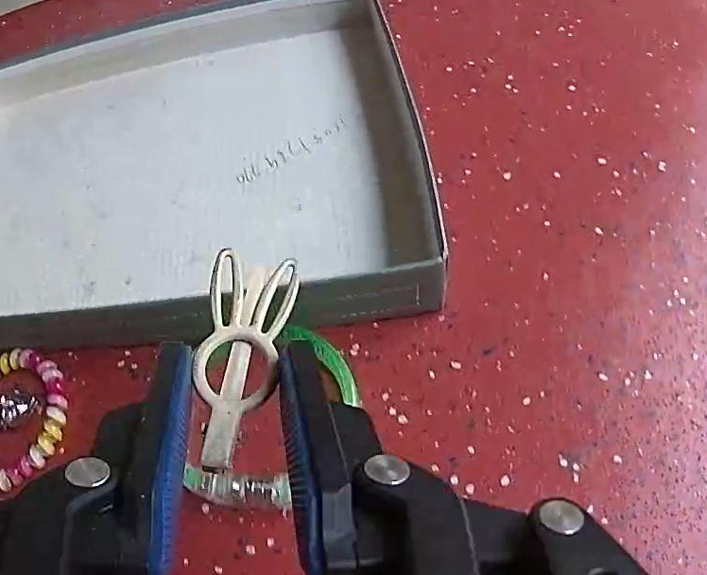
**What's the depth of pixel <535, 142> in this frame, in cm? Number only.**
27.7

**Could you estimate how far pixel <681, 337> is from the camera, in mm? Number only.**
215

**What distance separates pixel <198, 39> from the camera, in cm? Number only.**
33.5

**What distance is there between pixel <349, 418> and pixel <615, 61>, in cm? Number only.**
30.1

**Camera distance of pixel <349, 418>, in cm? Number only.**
9.5

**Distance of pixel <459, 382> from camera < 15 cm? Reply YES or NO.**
NO.

